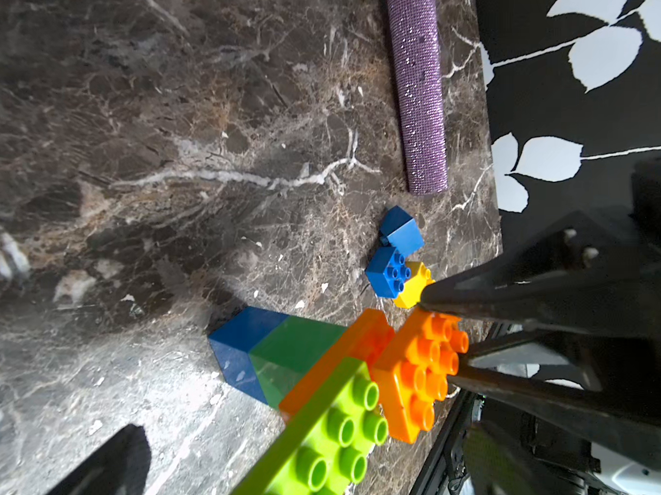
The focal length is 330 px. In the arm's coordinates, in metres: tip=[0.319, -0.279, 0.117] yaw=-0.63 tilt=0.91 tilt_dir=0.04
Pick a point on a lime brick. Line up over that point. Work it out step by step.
Lime brick: pixel (314, 463)
Going straight down, the gripper lands at: (159, 364)
Offset right in the image: about 0.006 m
Offset up in the image: about -0.010 m
Image right, in the arm's axes = (cos(yaw), sin(yaw)) = (cos(-0.63), sin(-0.63)) = (0.808, -0.589)
Image up, in the arm's axes = (-sin(yaw), cos(yaw)) = (0.589, 0.808)
Move = offset right * image right + offset up * image up = 0.006 * (0.808, -0.589) + (-0.010) * (0.589, 0.808) = (-0.001, -0.012) m
New position = tip + move = (0.319, -0.279) + (-0.001, -0.012) = (0.318, -0.291) m
Length of the move = sqrt((-0.001)^2 + (-0.012)^2) = 0.012 m
Already lined up (within 0.02 m)? 0.012 < 0.02, so yes
